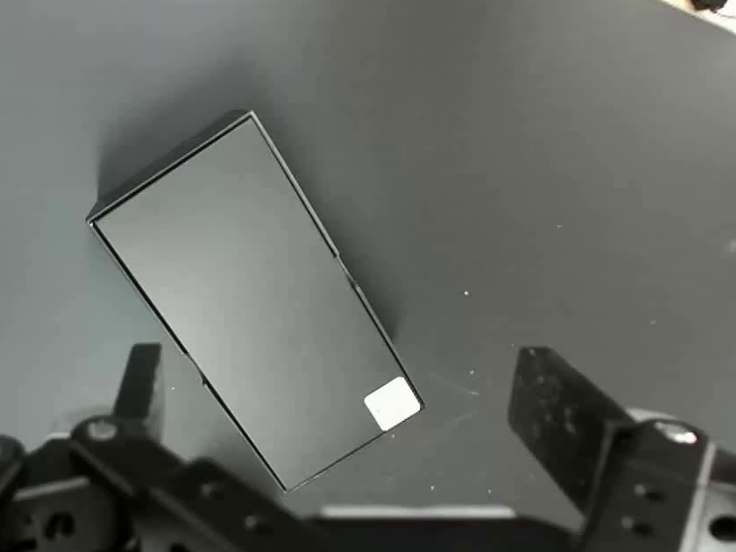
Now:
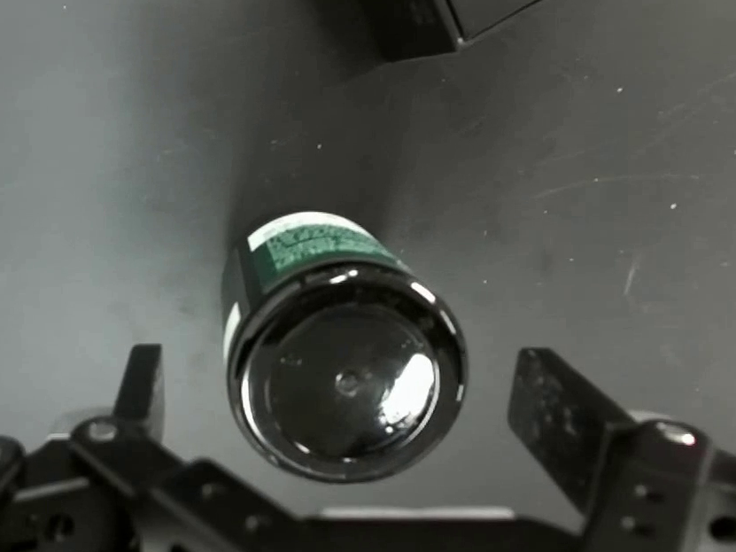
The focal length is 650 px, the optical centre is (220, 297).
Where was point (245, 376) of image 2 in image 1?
out of view
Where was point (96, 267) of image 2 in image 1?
hidden
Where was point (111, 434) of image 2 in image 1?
on the gripper
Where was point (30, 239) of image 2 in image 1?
hidden
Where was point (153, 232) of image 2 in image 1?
hidden
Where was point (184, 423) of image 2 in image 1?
out of view
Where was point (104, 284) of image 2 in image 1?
out of view
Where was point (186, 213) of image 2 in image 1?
hidden
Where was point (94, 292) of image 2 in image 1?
out of view
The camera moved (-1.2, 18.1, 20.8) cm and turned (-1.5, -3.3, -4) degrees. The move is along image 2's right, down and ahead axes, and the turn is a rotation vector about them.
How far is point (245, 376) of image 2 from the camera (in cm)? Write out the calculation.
In image 1: out of view, so can't triangulate
Estimated depth: about 16.9 cm
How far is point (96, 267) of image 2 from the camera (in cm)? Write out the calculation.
In image 1: hidden, so can't triangulate
Estimated depth: about 27.7 cm
